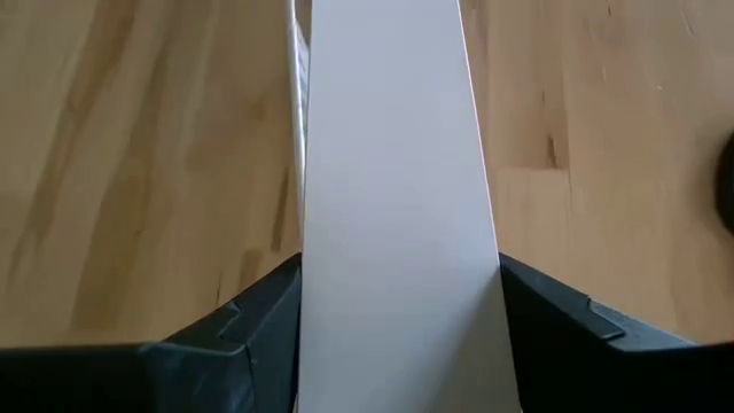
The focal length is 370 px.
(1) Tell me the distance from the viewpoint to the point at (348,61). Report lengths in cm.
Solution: 11.3 centimetres
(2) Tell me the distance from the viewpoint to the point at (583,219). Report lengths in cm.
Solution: 19.3 centimetres
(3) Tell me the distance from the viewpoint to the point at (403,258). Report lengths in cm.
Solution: 9.0 centimetres
